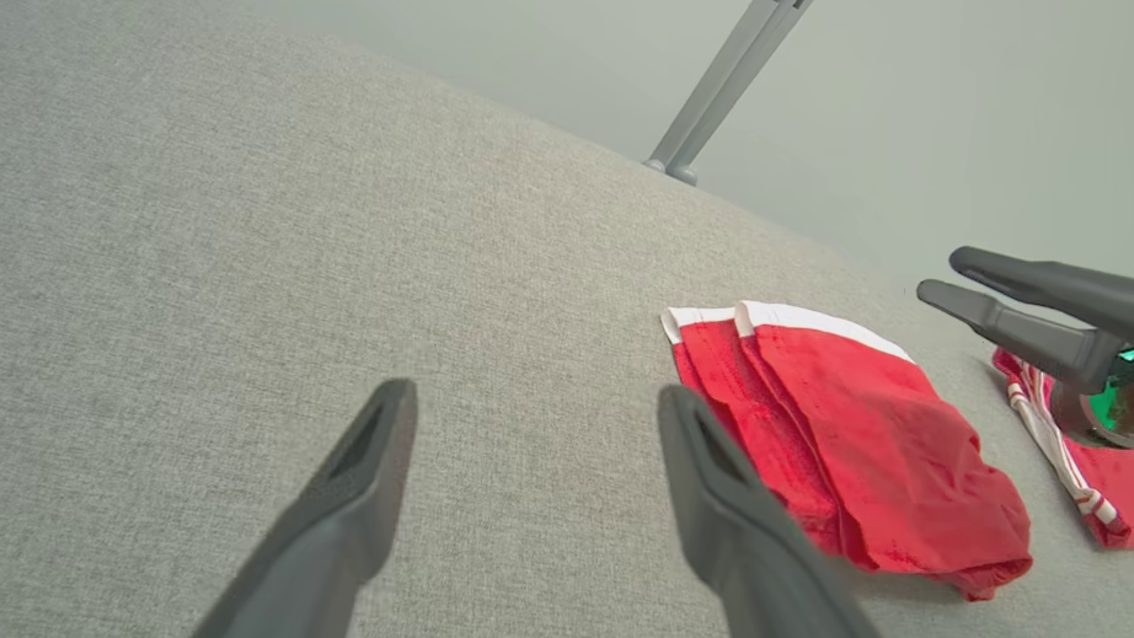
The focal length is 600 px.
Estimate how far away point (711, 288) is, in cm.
38.0
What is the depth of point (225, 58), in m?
0.33
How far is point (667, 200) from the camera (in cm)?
44.2
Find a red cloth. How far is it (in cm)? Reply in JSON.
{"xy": [864, 450], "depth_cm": 28.0}
